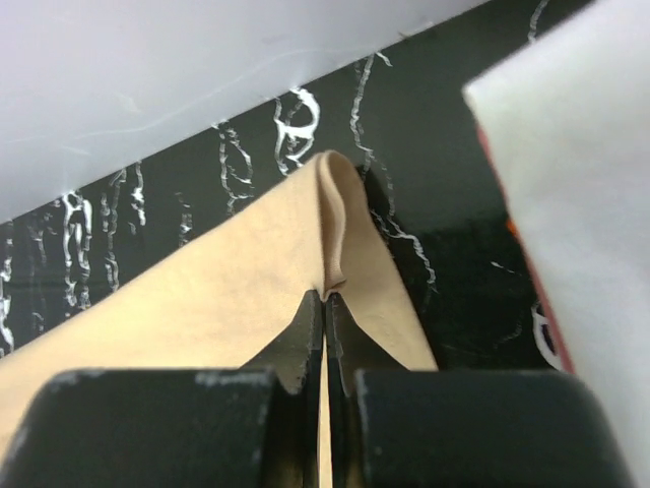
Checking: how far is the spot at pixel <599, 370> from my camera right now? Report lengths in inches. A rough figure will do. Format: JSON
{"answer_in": 4}

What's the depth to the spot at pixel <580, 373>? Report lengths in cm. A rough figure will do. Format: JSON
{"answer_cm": 10}

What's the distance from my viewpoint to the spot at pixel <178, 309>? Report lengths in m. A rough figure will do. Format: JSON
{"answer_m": 0.24}

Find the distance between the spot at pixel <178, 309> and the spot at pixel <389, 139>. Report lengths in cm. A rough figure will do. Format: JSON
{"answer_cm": 16}

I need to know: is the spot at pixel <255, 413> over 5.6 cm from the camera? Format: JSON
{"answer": false}

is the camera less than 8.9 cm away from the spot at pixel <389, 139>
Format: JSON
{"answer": false}

